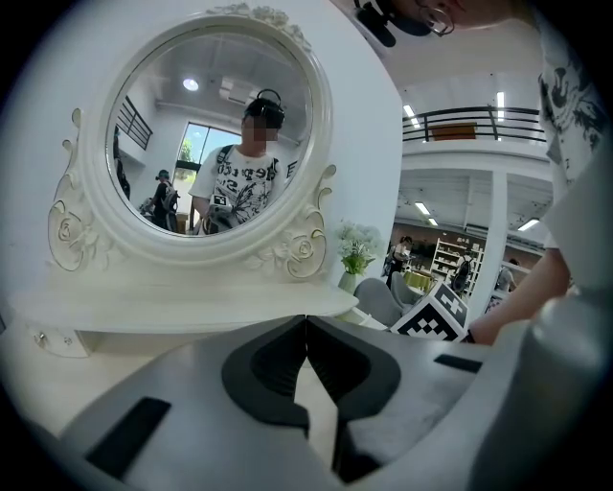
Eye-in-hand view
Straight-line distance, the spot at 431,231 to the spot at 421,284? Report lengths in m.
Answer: Roughly 3.64 metres.
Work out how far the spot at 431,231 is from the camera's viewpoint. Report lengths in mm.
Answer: Close to 4524 millimetres.
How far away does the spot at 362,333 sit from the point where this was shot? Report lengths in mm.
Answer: That's 74 millimetres.
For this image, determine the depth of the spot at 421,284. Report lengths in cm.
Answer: Estimated at 229 centimetres.
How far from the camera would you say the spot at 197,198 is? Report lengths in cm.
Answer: Close to 24 centimetres.
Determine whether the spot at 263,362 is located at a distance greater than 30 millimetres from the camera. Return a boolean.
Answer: True
